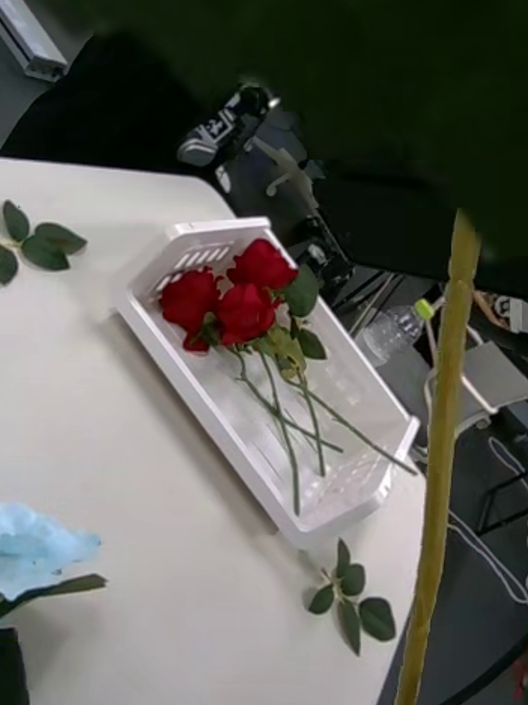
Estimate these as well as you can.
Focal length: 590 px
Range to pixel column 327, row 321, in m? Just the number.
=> 0.828
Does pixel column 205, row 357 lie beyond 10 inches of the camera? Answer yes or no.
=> Yes.
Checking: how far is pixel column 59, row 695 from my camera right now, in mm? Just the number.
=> 394
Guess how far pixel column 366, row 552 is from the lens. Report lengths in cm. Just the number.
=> 75.6
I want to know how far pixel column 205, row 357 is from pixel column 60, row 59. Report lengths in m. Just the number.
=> 2.261
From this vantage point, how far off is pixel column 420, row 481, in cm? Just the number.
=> 100.1
